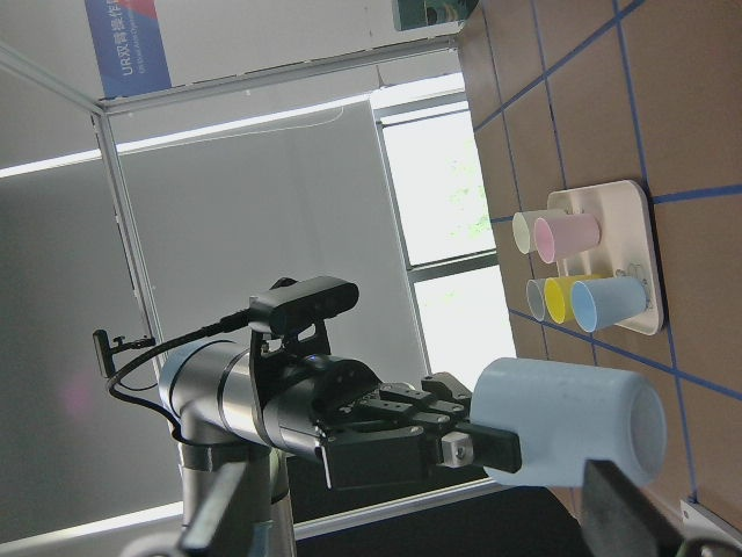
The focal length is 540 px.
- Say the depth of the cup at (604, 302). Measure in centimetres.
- approximately 74.7 centimeters
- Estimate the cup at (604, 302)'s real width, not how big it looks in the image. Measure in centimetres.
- approximately 6.4 centimeters
